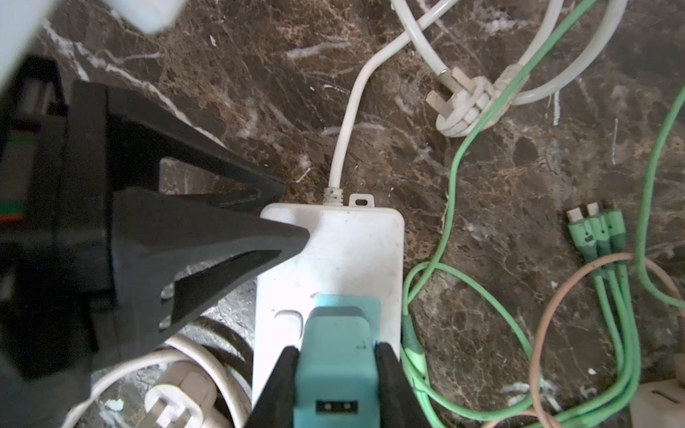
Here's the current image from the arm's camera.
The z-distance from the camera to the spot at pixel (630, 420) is 16.5 cm.
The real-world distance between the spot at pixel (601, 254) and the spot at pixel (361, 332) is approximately 16.5 cm.
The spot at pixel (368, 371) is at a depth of 7.7 cm.
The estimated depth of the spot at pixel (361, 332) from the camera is 9.5 cm.
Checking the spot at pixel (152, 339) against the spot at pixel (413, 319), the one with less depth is the spot at pixel (152, 339).
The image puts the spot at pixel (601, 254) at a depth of 16.1 cm.
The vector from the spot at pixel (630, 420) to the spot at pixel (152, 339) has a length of 26.6 cm.
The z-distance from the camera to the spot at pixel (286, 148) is 16.8 cm.
